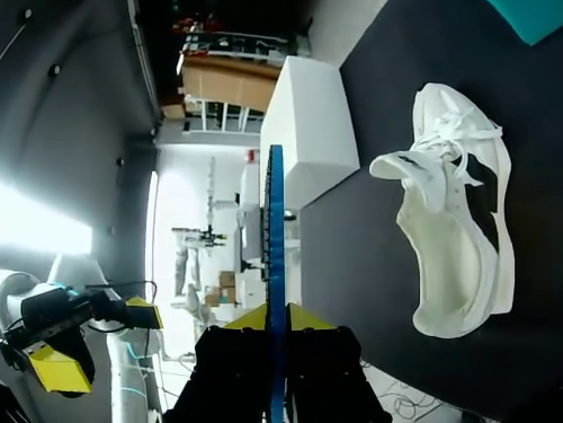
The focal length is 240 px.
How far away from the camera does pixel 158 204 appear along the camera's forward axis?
14.364 ft

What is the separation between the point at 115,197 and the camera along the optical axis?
12.793 ft

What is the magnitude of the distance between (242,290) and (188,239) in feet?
7.845

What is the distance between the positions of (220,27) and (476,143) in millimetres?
3624

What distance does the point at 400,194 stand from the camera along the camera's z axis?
0.357m

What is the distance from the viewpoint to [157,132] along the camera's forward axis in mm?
4583

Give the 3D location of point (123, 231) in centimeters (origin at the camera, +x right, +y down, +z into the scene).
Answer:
(-309.7, 37.1, 392.4)

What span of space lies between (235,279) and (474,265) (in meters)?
4.196

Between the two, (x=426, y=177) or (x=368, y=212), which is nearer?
(x=426, y=177)

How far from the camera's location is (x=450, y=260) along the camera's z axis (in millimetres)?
204

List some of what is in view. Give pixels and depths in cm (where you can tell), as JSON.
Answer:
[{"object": "shoe", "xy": [457, 237], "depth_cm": 19.9}, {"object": "insole", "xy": [275, 247]}]

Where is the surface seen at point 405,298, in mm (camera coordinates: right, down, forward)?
(199, 137, 326)

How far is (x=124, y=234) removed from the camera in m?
3.923

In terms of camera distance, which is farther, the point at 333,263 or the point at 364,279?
the point at 333,263

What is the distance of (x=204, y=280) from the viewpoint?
401.3 centimetres

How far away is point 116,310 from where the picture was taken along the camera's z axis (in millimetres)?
166

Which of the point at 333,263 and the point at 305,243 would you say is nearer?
the point at 333,263

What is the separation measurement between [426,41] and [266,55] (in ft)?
10.502
